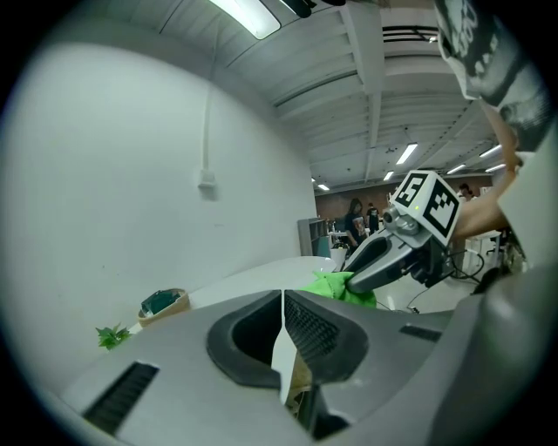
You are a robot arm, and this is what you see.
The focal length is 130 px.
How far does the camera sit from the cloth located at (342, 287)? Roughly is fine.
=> 0.16 m.
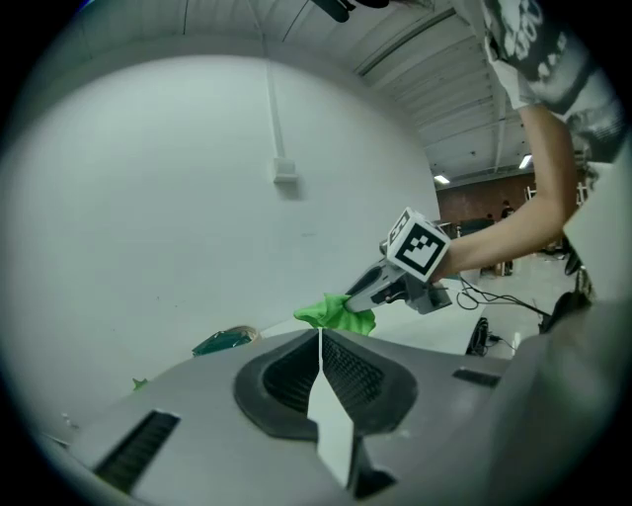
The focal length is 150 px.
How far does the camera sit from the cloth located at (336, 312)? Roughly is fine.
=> 0.24 m.
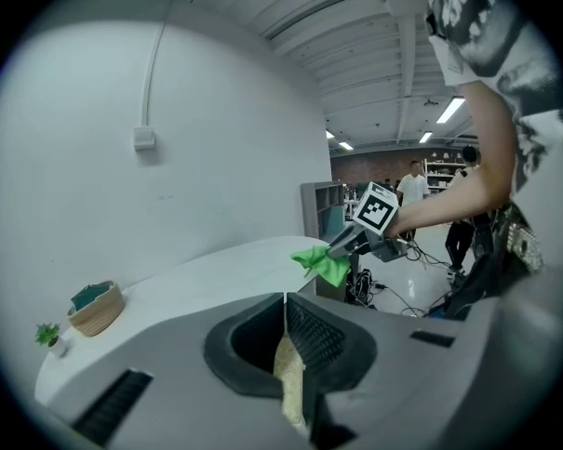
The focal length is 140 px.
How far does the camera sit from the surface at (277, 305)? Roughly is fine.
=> 0.10 m.
